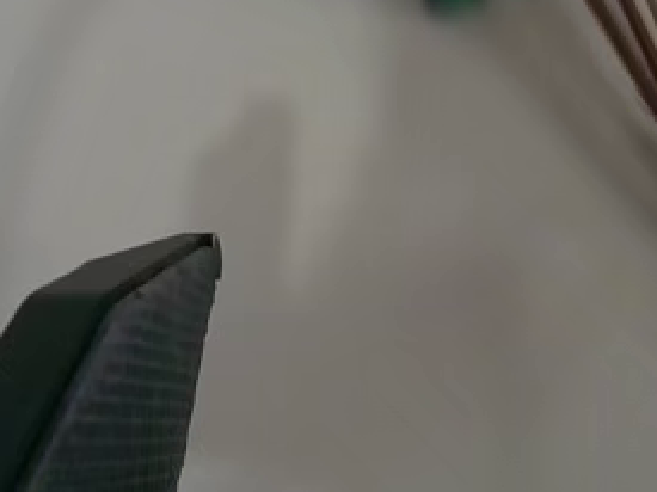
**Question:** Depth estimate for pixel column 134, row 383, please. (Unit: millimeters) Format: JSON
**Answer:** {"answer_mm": 82}

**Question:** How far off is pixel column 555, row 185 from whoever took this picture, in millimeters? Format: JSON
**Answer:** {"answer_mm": 160}

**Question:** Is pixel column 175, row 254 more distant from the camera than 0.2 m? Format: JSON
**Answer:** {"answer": false}

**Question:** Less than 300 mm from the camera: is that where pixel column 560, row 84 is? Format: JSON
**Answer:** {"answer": true}

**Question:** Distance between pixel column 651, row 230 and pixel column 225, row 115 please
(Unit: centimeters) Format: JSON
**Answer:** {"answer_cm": 7.8}

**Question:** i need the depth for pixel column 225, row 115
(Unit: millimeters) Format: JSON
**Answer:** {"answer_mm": 174}

